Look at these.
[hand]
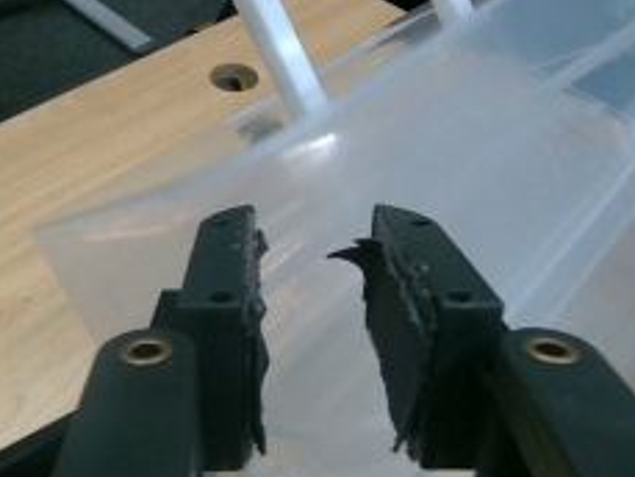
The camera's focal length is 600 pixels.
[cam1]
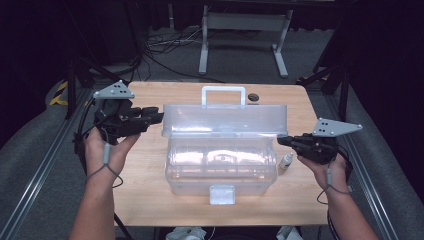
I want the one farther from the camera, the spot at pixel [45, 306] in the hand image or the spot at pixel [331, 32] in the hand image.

the spot at pixel [331, 32] in the hand image

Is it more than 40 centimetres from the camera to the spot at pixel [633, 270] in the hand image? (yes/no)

yes

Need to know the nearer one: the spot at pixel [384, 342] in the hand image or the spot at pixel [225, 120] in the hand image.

the spot at pixel [384, 342] in the hand image

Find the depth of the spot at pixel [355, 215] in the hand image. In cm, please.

17.4 centimetres

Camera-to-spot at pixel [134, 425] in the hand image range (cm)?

6.1 centimetres

